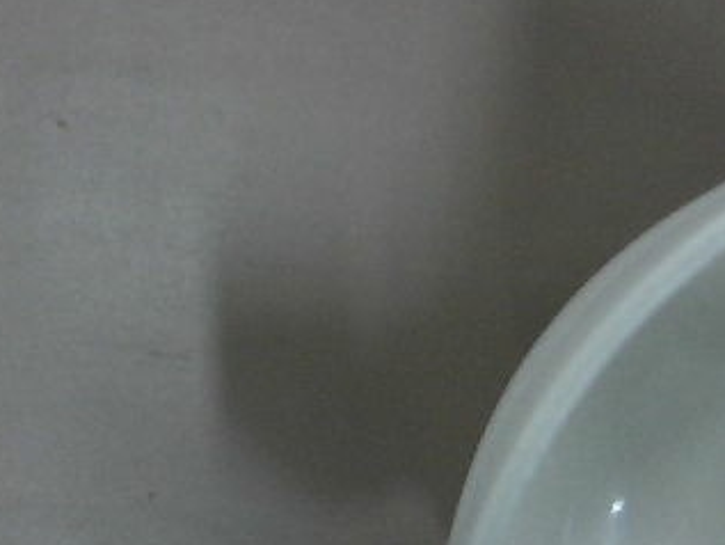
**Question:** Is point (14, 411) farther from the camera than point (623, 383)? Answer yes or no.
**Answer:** Yes.

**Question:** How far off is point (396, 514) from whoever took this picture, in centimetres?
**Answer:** 21.3 cm.

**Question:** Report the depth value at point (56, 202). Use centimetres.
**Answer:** 19.7 cm.

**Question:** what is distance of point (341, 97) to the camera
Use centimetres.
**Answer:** 19.1 cm.

